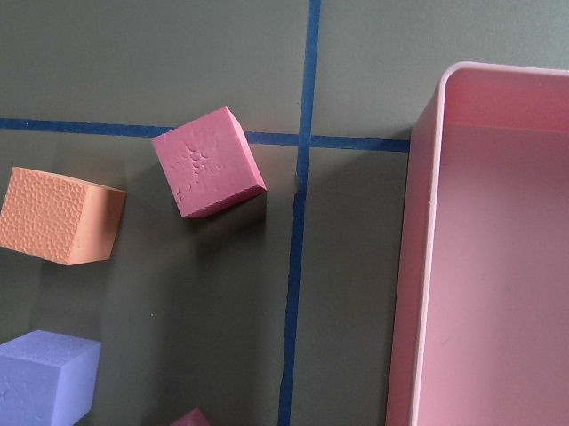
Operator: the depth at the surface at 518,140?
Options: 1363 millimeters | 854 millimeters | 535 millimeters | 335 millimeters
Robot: 335 millimeters
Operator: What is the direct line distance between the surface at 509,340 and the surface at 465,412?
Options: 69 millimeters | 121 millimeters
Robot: 69 millimeters
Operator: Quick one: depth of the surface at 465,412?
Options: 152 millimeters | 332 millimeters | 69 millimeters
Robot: 332 millimeters
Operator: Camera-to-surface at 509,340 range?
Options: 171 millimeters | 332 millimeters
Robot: 332 millimeters
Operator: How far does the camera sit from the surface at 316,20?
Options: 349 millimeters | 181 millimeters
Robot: 349 millimeters
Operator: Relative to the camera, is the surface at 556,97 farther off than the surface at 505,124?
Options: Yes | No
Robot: No
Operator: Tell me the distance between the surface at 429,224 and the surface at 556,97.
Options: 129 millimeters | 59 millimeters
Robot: 129 millimeters
